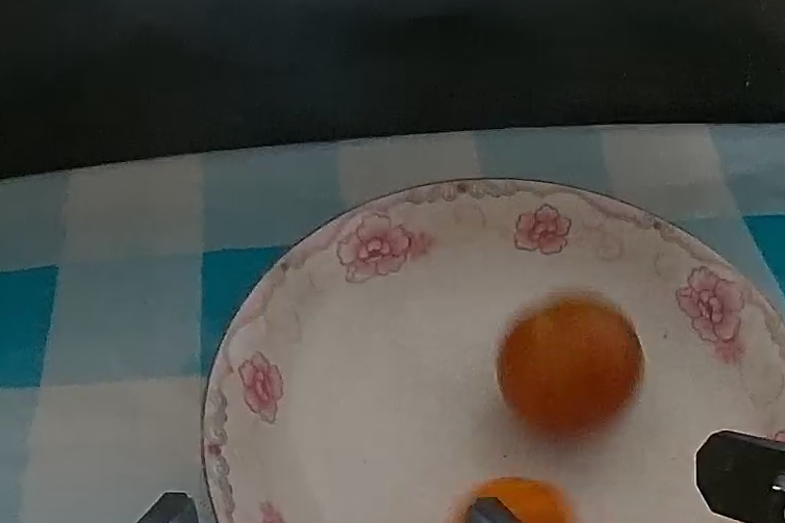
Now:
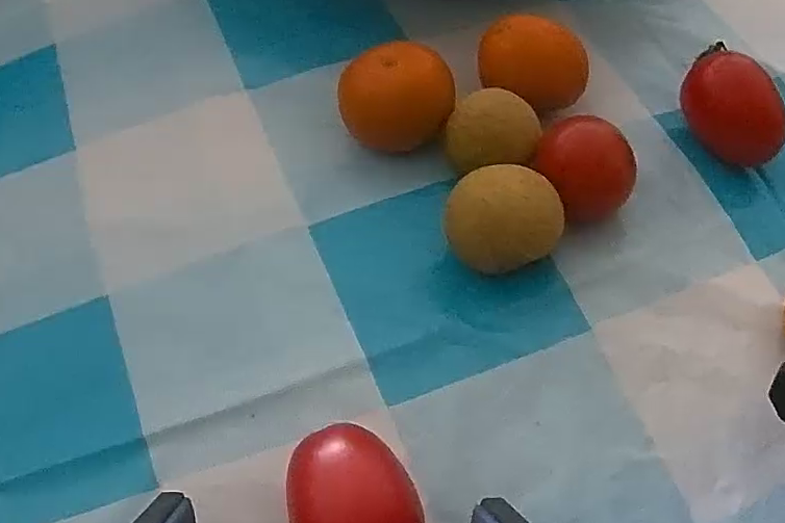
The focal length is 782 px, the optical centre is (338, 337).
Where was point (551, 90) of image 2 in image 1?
out of view
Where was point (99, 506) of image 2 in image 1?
out of view
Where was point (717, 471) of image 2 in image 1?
out of view
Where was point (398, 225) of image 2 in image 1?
out of view
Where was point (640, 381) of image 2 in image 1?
out of view
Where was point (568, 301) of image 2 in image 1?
out of view
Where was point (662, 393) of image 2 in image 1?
out of view
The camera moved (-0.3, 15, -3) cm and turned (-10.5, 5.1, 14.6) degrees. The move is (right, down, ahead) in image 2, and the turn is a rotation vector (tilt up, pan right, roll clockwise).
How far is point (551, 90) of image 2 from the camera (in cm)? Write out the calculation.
In image 1: out of view, so can't triangulate
Depth by eye ≈ 20.6 cm
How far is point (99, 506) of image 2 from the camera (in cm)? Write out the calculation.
In image 1: out of view, so can't triangulate
Depth by eye ≈ 17.5 cm
